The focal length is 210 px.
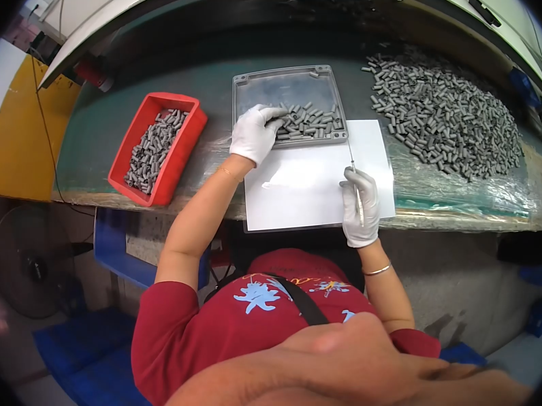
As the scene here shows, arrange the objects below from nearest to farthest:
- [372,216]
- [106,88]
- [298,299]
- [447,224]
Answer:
[298,299] < [372,216] < [447,224] < [106,88]

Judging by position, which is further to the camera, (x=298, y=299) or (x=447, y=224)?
(x=447, y=224)

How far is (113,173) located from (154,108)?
0.654ft

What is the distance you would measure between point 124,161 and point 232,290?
42.4cm

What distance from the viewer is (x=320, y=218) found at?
15.05 inches

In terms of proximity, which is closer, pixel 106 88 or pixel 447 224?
pixel 447 224

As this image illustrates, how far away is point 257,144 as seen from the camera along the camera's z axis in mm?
329

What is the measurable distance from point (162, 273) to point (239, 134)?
25.9 cm

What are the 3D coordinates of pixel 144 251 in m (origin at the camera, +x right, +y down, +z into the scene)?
(-0.611, 0.232, 0.853)

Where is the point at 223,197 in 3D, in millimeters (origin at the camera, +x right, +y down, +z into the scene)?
(-80, -9, 345)

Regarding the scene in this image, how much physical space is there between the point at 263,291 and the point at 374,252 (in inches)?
8.39

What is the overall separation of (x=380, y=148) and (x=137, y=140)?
573mm

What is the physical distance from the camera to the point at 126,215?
2.769ft

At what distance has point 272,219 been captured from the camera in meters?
0.398

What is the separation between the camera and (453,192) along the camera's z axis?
1.138 feet

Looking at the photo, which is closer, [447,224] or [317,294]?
[317,294]

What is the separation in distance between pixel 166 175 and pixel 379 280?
0.452m

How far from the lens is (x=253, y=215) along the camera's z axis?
0.404m

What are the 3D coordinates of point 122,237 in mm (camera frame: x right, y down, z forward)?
(-746, 170, 842)

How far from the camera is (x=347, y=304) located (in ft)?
0.737

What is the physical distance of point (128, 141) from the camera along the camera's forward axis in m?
0.414

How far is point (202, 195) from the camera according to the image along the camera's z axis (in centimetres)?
32.7

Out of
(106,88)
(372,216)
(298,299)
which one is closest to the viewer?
(298,299)
